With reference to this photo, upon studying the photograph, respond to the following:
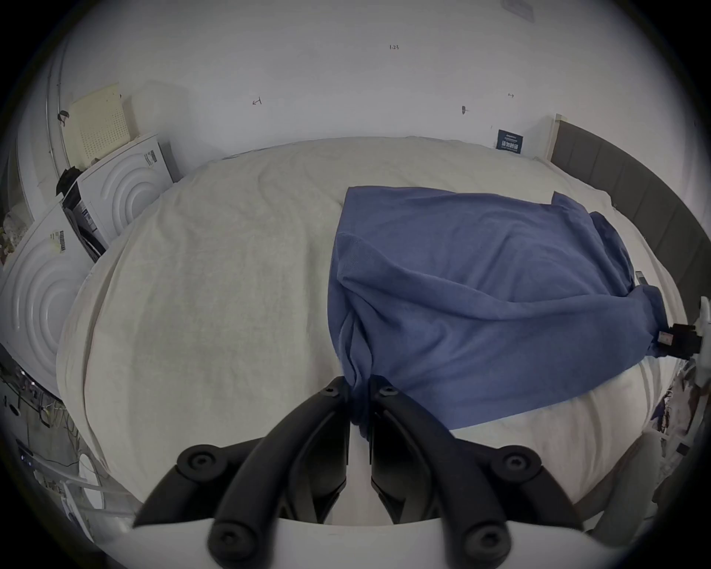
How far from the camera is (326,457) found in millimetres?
63

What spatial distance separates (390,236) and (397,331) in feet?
0.447

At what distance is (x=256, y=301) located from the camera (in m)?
0.212

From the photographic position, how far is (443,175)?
0.412 meters

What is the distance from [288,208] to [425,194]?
227mm

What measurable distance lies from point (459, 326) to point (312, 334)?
129 mm

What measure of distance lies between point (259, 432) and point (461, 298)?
201 millimetres

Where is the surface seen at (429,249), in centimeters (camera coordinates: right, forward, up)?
(8.4, 23.1, 4.1)

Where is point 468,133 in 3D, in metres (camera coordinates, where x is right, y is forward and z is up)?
(0.561, 0.780, 0.760)

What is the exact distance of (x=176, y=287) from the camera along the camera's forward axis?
0.762ft

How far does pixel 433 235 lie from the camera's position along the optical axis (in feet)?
0.814

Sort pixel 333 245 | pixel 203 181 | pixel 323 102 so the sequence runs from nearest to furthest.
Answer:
pixel 333 245 < pixel 203 181 < pixel 323 102

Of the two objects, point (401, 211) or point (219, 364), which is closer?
point (219, 364)

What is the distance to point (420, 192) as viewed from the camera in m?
0.317

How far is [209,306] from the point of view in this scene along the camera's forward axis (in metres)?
0.210

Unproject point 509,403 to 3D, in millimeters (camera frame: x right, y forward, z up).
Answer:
(121, 120, -93)

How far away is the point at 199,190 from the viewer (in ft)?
1.611

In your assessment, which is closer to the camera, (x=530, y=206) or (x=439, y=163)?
(x=530, y=206)

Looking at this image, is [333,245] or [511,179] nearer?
[333,245]

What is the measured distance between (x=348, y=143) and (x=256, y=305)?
0.725 metres

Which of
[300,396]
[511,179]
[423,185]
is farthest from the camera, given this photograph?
[511,179]

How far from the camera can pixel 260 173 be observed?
489 mm

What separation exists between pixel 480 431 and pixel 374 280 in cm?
15.0
